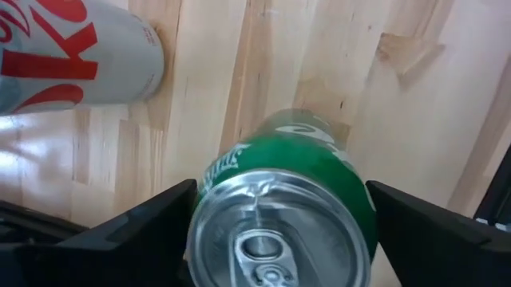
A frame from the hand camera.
range to the green can near x=281, y=209 from gripper tips:
3.5 cm
